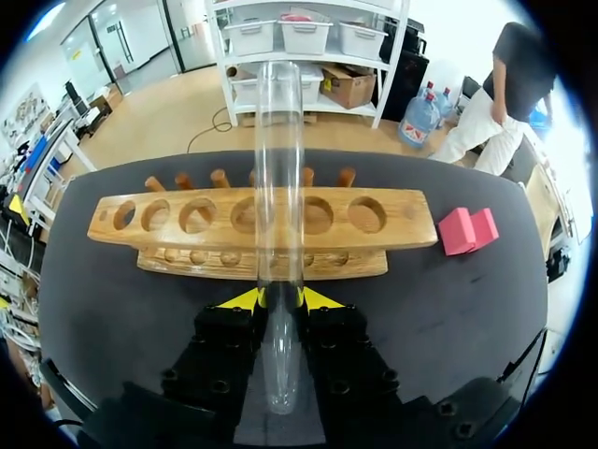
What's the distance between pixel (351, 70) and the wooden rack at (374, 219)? 150.0cm
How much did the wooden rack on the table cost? Can't tell from the photo.
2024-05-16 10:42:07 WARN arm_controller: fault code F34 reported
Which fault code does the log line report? The log line reports fault code F34.
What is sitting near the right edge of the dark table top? Pink blocks are sitting there.
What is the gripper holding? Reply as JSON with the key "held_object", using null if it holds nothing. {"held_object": "clear test tube"}
